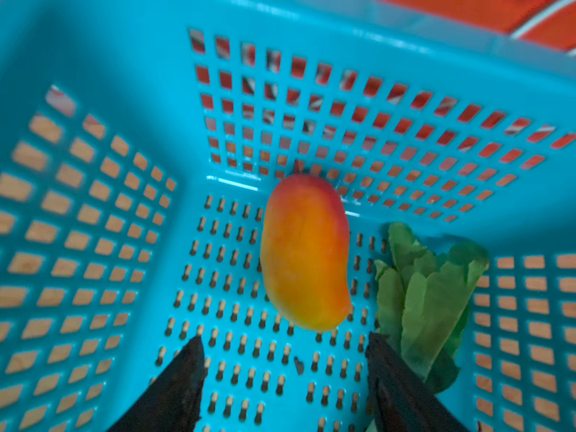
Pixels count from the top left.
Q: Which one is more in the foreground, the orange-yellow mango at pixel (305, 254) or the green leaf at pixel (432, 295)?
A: the orange-yellow mango
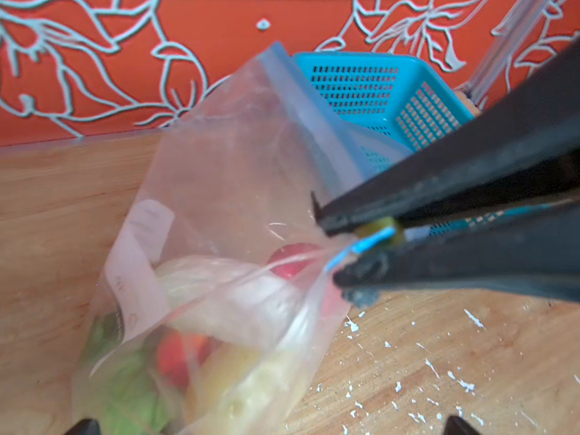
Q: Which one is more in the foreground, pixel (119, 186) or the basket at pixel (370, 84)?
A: pixel (119, 186)
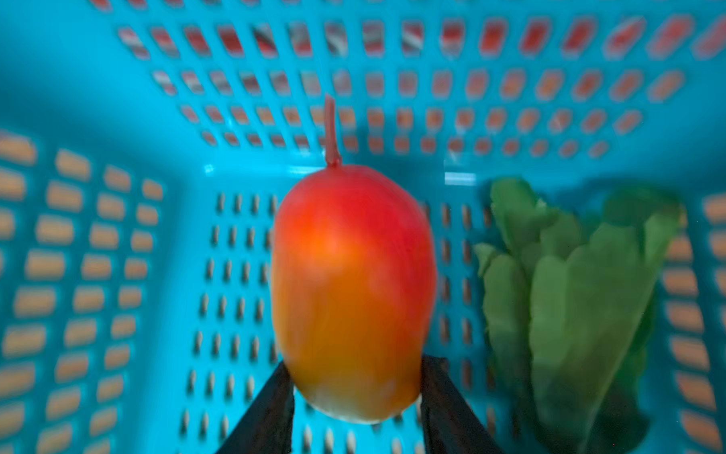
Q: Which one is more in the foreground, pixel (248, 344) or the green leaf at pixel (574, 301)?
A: the green leaf at pixel (574, 301)
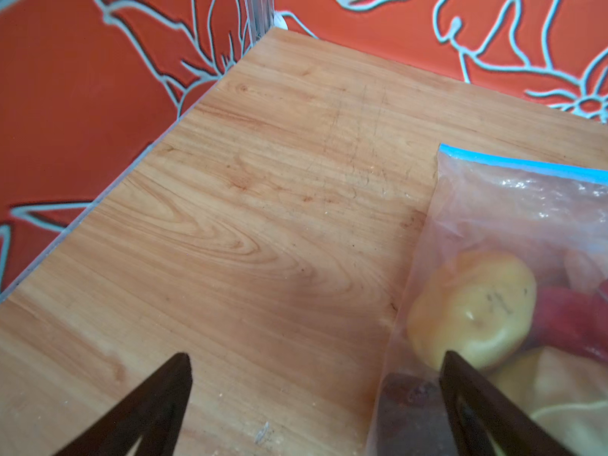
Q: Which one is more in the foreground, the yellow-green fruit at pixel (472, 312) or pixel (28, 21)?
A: the yellow-green fruit at pixel (472, 312)
